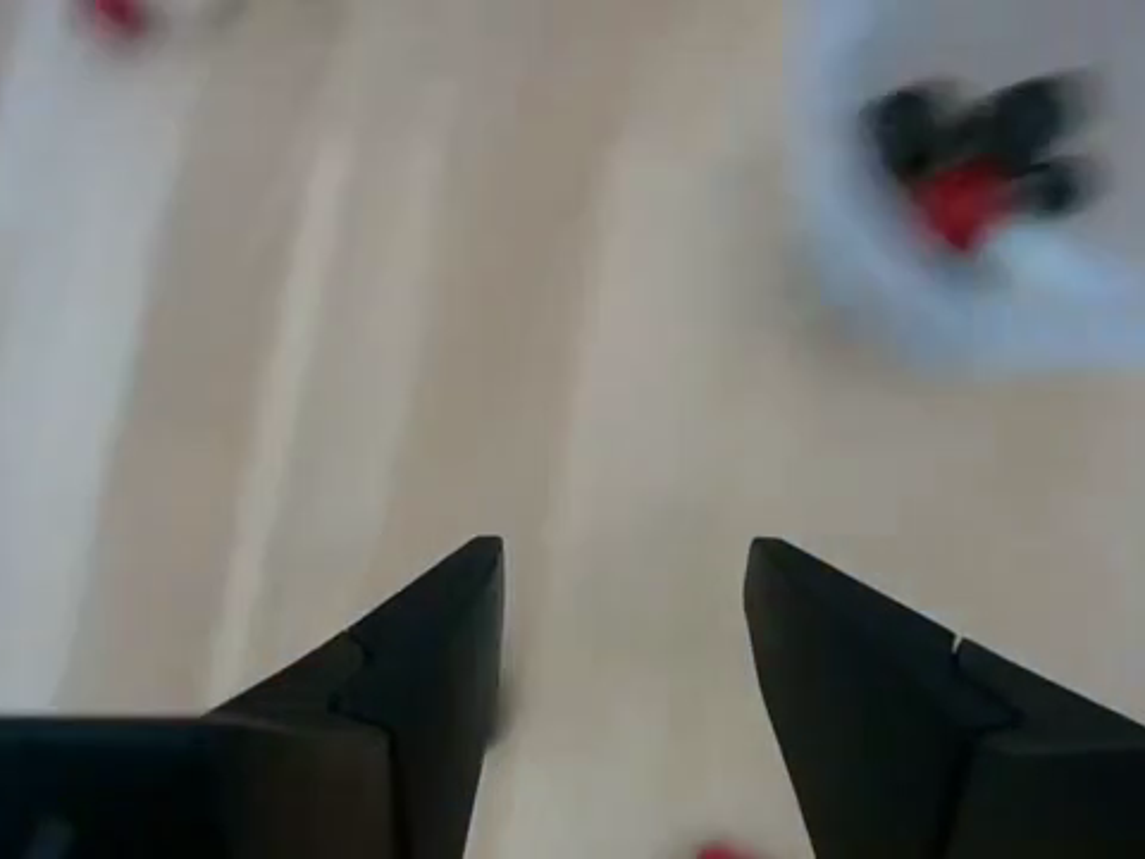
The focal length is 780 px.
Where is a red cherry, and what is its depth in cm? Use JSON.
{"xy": [964, 194], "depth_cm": 19.9}
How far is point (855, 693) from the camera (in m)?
0.074
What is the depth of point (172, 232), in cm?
23.7
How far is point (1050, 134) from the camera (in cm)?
18.8
